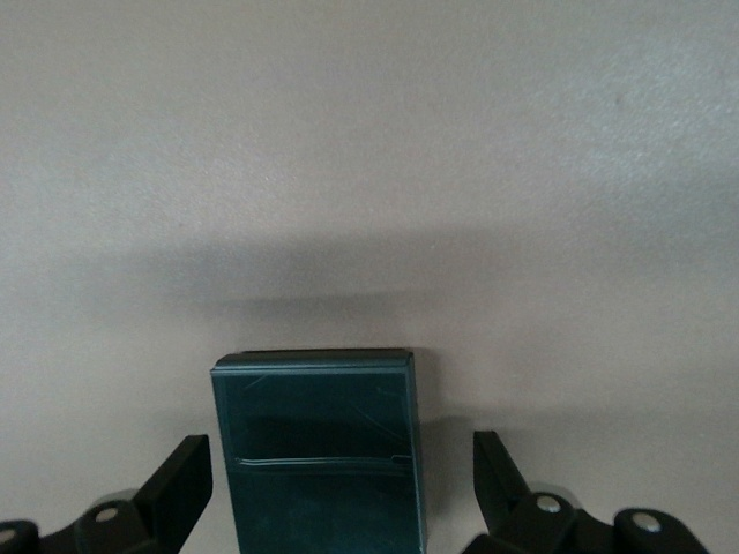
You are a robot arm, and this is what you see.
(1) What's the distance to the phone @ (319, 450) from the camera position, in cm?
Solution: approx. 14.5 centimeters
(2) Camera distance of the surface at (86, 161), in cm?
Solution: approx. 17.1 centimeters
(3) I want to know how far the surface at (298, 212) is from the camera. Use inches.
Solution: approx. 6.1 inches
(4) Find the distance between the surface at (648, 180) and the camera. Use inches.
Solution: approx. 5.2 inches
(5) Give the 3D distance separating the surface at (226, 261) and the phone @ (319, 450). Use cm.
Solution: approx. 7.5 centimeters
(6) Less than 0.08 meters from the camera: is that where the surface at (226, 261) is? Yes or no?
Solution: no
